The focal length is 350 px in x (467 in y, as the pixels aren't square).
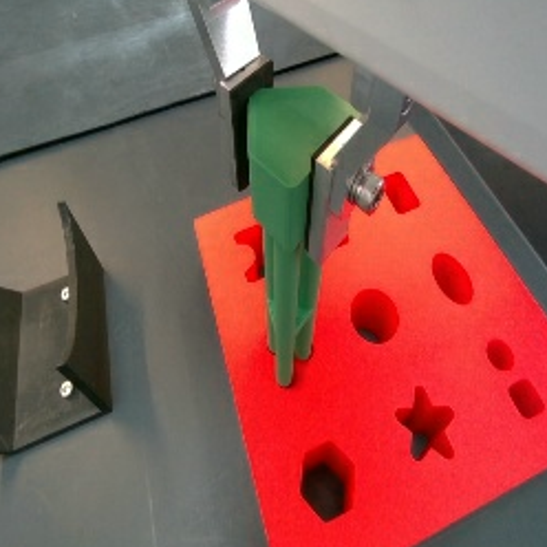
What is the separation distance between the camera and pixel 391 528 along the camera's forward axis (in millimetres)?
197

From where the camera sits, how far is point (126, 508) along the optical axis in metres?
0.251

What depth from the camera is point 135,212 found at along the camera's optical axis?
37.8 cm

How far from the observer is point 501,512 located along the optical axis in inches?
9.58

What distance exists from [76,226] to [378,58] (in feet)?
0.975

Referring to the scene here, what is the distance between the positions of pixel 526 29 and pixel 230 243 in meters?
0.247

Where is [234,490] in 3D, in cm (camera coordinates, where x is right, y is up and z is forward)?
(-2.9, -12.2, 25.5)

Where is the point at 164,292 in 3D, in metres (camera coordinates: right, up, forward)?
(-0.106, -0.014, 0.332)

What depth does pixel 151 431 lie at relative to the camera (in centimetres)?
27.5

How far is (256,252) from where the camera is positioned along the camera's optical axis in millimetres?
316

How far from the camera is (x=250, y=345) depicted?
0.250 m

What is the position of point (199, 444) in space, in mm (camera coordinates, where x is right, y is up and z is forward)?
(-58, -101, 270)

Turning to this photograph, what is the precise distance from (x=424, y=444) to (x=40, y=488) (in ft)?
0.959

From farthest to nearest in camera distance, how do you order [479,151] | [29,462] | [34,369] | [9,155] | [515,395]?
[9,155], [479,151], [34,369], [29,462], [515,395]

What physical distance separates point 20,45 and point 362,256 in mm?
453

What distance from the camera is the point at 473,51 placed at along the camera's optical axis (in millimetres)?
61

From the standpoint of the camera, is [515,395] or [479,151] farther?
[479,151]

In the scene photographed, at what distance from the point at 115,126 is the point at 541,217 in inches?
19.03

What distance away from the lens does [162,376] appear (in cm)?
29.6

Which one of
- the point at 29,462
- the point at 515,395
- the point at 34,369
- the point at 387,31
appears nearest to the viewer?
the point at 387,31

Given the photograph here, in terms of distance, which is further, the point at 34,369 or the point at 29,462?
the point at 34,369

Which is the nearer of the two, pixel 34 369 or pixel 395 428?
pixel 395 428

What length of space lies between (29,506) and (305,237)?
270 millimetres
